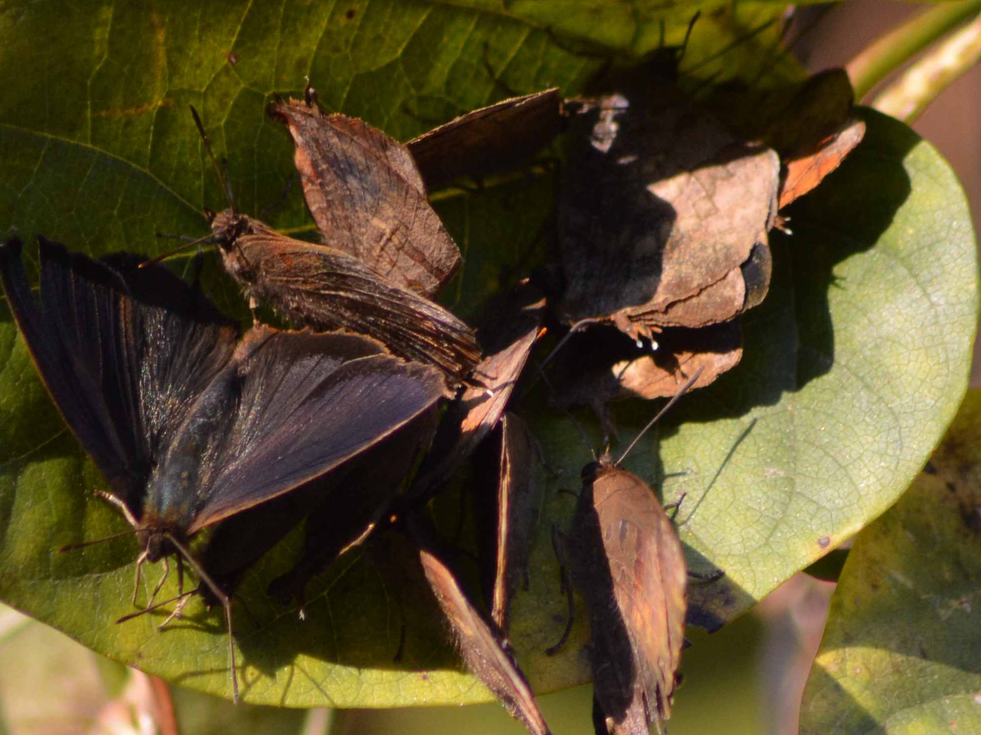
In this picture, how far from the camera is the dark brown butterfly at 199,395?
16.3 cm
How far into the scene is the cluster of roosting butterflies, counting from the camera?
15.8 cm
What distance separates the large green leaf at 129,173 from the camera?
16.4 cm
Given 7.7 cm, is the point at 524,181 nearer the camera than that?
no
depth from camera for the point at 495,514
15.7 cm
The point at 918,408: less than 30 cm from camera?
yes
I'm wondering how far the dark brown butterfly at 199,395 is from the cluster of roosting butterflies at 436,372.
2.1 cm
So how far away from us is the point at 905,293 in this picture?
16.6 cm
